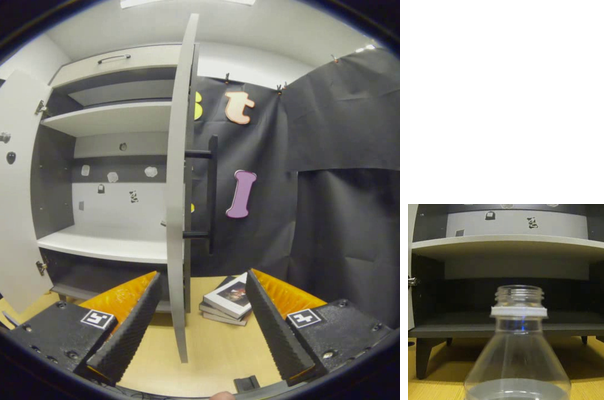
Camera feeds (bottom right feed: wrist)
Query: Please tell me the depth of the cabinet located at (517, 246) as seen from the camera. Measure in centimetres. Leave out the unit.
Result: 40.0
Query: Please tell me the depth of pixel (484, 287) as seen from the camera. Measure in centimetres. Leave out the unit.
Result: 60.5
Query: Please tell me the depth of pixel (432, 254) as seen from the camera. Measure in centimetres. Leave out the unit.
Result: 43.1
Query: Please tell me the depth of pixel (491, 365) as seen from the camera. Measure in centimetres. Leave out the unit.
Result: 9.1
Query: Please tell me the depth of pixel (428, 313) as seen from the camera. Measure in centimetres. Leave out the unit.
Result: 45.8
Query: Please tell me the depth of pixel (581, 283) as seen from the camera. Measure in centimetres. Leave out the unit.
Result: 60.0
